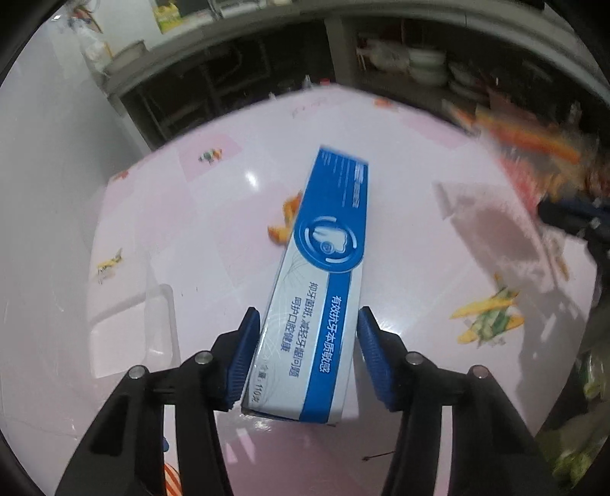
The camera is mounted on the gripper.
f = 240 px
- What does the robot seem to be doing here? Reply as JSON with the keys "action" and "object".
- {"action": "gripping", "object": "toothpaste box"}
- Depth-wise, which is further back, the pink balloon-print tabletop near (412, 214) or point (285, 426)?
- the pink balloon-print tabletop near (412, 214)
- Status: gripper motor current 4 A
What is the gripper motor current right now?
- The gripper motor current is 4 A.
- Distance of point (218, 210) from the lens (cm)? A rough figure will do. Don't use digits.
- twenty-four centimetres
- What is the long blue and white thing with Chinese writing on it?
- It is a cardboard toothpaste box.
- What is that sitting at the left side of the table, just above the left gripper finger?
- A clear plastic container
- For this photo, is point (373, 303) or point (304, 429) closer to the camera?
- point (304, 429)
